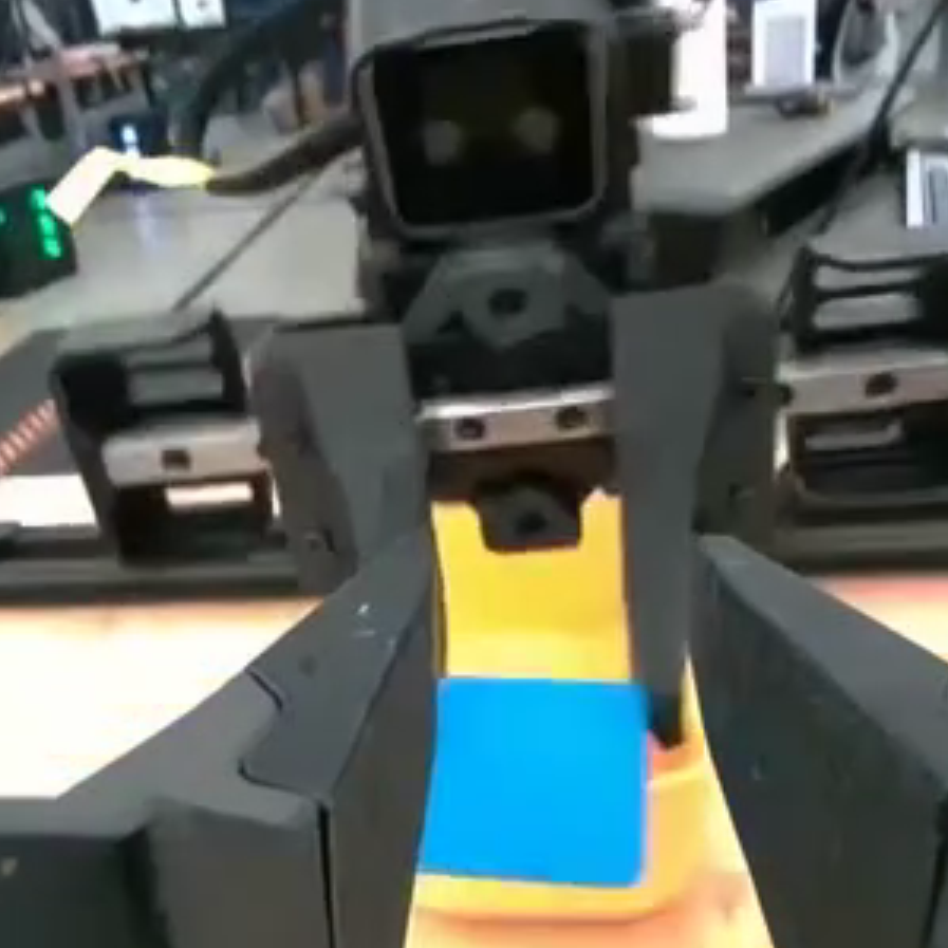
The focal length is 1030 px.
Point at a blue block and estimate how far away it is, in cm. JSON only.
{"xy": [537, 778], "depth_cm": 12.8}
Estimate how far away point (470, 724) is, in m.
0.132
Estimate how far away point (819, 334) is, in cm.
20.5
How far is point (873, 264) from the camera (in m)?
0.198
